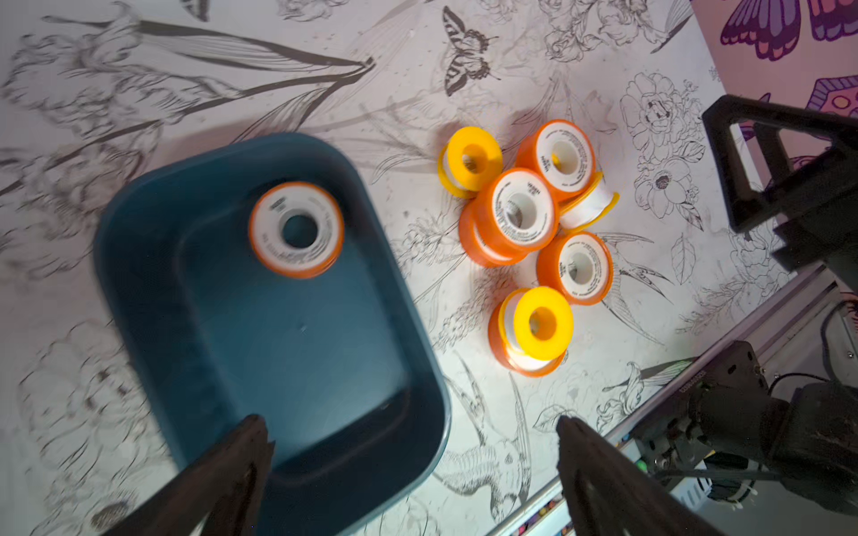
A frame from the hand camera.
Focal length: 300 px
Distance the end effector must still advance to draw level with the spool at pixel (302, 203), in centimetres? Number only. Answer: 17
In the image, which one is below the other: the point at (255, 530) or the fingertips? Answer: the point at (255, 530)
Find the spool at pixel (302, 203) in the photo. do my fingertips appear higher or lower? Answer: lower
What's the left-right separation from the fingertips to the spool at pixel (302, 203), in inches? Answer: 3 to the left
